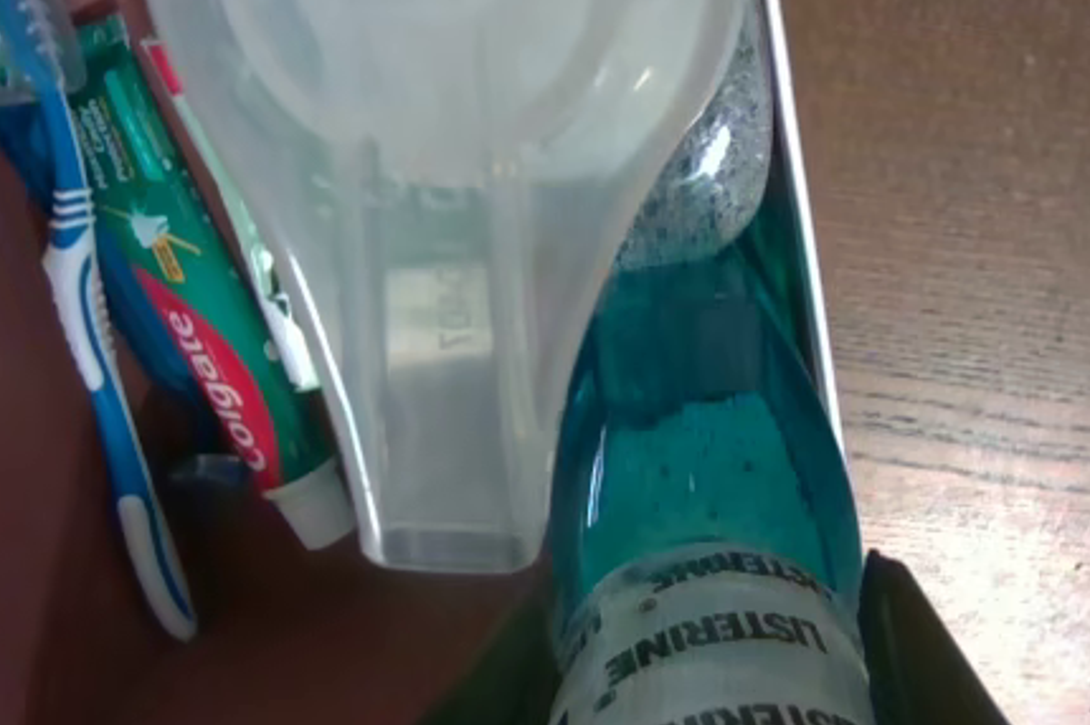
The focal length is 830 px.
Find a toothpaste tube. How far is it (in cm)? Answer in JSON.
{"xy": [148, 201], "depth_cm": 20.4}
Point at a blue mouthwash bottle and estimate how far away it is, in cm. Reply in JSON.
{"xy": [705, 536], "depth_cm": 8.3}
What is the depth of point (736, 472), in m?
0.089
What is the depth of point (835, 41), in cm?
20.5
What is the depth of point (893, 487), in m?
0.247
